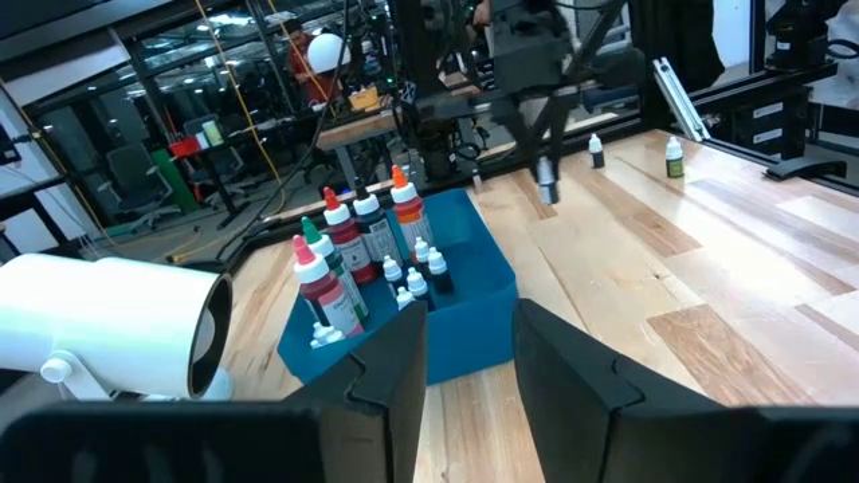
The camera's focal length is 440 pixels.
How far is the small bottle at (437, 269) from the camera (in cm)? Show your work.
True span ≈ 5.1 cm
Endpoints: (430, 249), (446, 293)
Span in pixels = √((446 − 430)² + (293 − 249)²) = 47 px
Distance from the camera = focal length × true span ÷ span in pixels = 440 × 5.1 ÷ 47 = 47.7 cm
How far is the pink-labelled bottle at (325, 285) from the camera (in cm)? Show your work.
True span ≈ 3.2 cm
Endpoints: (305, 298), (337, 278)
Span in pixels = √((337 − 305)² + (298 − 278)²) = 38 px
Distance from the camera = focal length × true span ÷ span in pixels = 440 × 3.2 ÷ 38 = 37.1 cm
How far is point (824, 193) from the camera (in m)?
0.413
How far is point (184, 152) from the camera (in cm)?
338.6
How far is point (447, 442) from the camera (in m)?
0.292
